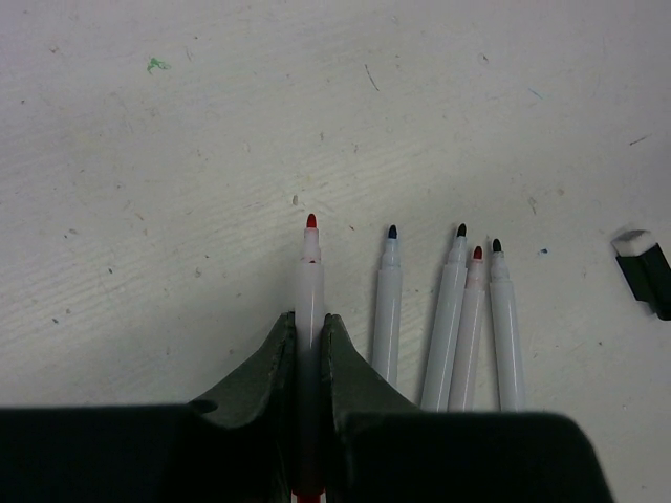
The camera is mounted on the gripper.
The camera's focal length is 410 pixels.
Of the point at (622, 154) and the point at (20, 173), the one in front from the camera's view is the point at (20, 173).
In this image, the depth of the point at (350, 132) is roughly 15.9 centimeters.
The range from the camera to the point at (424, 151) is 16.4 centimeters.
